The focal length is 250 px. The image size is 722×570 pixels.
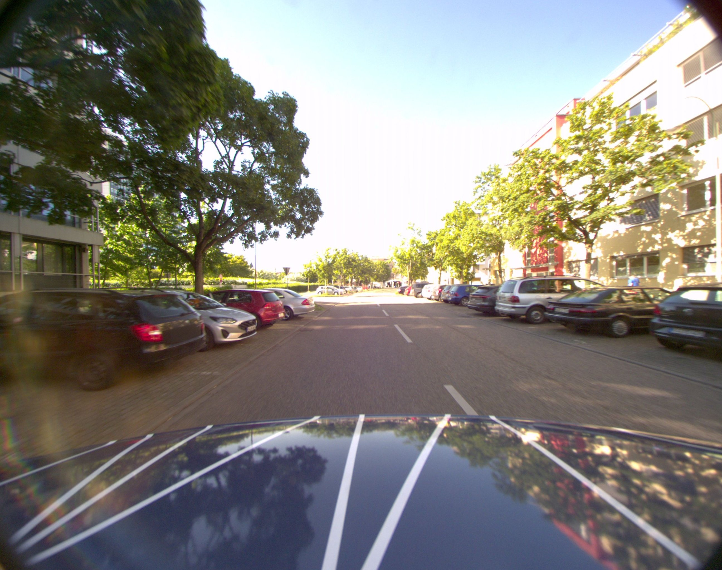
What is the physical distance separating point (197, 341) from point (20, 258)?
53.7 ft

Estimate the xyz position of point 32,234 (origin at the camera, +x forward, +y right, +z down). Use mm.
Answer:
(13327, -17348, -2794)

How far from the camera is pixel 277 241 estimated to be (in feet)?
61.2

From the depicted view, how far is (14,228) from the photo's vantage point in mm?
12648

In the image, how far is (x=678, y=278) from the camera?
556 inches

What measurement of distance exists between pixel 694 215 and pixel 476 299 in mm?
12974

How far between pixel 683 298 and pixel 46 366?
1123 cm

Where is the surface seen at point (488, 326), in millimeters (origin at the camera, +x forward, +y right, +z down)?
(9791, 4857, 1504)

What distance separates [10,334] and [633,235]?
2635 centimetres

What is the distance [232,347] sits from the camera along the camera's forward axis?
241 inches

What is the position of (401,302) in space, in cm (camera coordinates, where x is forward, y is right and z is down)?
(2258, 351, 135)

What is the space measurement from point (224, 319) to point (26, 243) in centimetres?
1745

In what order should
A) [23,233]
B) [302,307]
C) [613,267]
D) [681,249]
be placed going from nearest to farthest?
[302,307] → [23,233] → [681,249] → [613,267]

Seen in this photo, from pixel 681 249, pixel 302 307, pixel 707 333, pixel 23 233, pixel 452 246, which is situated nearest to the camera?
pixel 707 333

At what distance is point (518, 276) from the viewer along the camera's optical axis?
29605 mm

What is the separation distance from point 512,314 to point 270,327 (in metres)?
9.19

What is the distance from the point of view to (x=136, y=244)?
20907 mm

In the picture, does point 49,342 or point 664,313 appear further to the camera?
point 664,313

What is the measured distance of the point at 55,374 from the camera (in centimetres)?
367

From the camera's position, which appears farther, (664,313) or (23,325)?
(664,313)

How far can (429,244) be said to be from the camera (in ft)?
140

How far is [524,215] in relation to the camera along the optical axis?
14989mm

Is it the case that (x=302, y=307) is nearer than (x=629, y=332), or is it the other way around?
(x=629, y=332)
